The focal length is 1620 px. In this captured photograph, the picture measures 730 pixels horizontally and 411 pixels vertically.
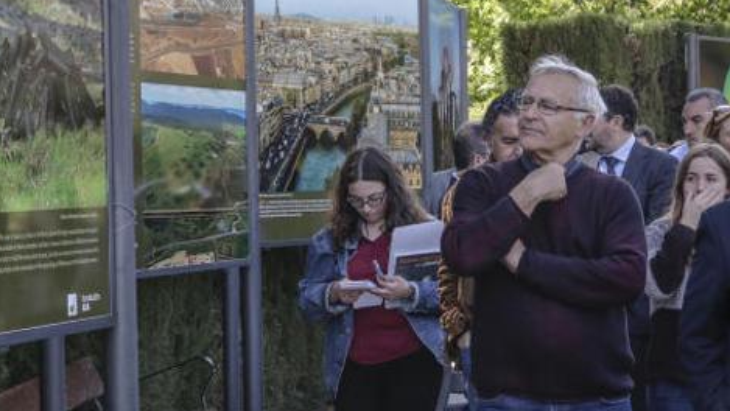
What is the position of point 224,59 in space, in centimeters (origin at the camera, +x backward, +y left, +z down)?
(-772, 67, -70)

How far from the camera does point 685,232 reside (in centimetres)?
633

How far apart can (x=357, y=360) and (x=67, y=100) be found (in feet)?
7.12

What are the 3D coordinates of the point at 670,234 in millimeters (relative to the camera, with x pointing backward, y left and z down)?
(-6386, -1198, 113)

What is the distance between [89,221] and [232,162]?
8.90 ft

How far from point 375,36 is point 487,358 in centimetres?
578

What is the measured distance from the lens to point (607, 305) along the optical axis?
4886mm

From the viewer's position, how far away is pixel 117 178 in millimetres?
5231

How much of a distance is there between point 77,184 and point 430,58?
6495 millimetres

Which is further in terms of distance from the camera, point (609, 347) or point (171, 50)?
point (171, 50)

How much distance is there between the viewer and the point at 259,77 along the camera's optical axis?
30.9ft

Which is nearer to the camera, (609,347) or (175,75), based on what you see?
(609,347)

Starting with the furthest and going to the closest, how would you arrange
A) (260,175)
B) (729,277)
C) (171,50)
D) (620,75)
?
1. (620,75)
2. (260,175)
3. (171,50)
4. (729,277)

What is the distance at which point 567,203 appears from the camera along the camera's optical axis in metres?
4.97

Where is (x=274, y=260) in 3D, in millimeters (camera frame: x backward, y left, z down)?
(-11093, 621, 380)

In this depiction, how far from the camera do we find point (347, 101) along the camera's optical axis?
10095 millimetres

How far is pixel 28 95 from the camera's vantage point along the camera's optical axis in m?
4.76

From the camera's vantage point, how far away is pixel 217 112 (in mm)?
7661

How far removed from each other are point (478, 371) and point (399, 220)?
2016 mm

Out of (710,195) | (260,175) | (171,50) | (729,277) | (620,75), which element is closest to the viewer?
(729,277)

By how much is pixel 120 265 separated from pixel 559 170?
149 centimetres

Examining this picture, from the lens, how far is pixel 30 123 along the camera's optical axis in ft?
15.6
